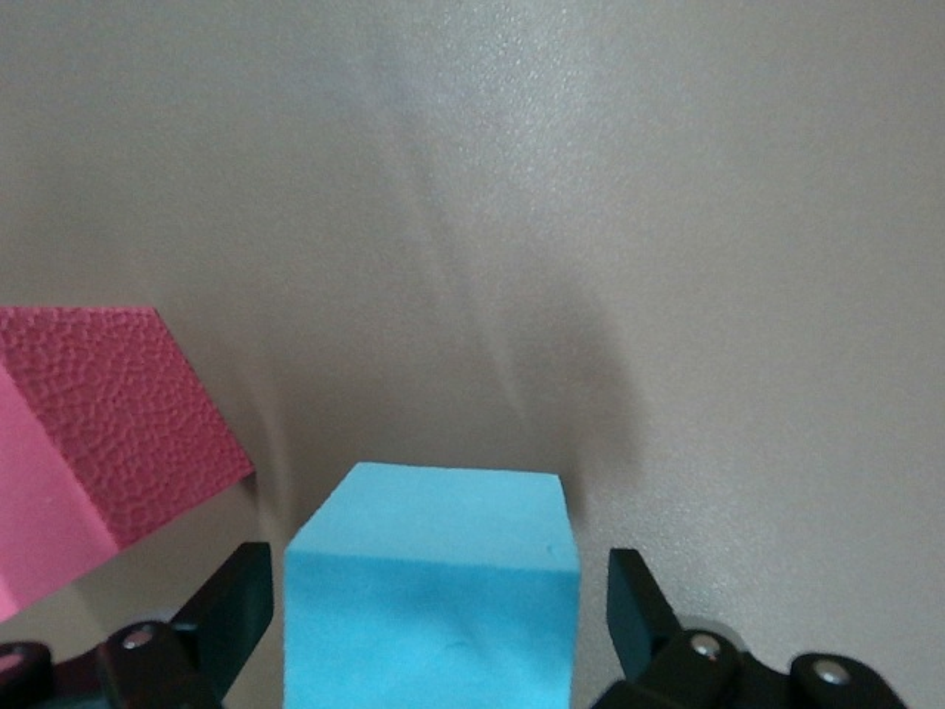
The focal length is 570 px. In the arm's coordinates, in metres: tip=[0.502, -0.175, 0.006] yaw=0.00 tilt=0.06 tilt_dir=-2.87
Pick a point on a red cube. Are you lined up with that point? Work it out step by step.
Red cube: pixel (102, 430)
Spot straight below the gripper: (441, 577)
Offset right in the picture ~ -0.072 m
Offset up in the picture ~ 0.051 m
Picture right, in the arm's axes = (cos(yaw), sin(yaw)) = (cos(0.00), sin(0.00)) = (1.000, 0.000)
Picture up, in the arm's axes = (-sin(yaw), cos(yaw)) = (0.000, 1.000)
Move = offset right * picture right + offset up * picture up = -0.072 * (1.000, 0.000) + 0.051 * (0.000, 1.000) = (-0.072, 0.051) m
Goal = tip + move = (0.502, -0.175) + (-0.072, 0.051) = (0.430, -0.124) m
Length of the move = sqrt((-0.072)**2 + 0.051**2) = 0.088 m
Lined up (within 0.02 m)? 0.088 >= 0.02, so no
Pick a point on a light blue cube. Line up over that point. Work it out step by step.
Light blue cube: pixel (427, 556)
Spot straight below the gripper: (441, 577)
Offset right in the picture ~ 0.003 m
Offset up in the picture ~ 0.026 m
Picture right, in the arm's axes = (cos(yaw), sin(yaw)) = (cos(0.00), sin(0.00)) = (1.000, 0.000)
Picture up, in the arm's axes = (-sin(yaw), cos(yaw)) = (0.000, 1.000)
Move = offset right * picture right + offset up * picture up = 0.003 * (1.000, 0.000) + 0.026 * (0.000, 1.000) = (0.003, 0.026) m
Goal = tip + move = (0.502, -0.175) + (0.003, 0.026) = (0.505, -0.149) m
Length of the move = sqrt(0.003**2 + 0.026**2) = 0.026 m
Lined up before the move (within 0.02 m)? 0.026 >= 0.02, so no
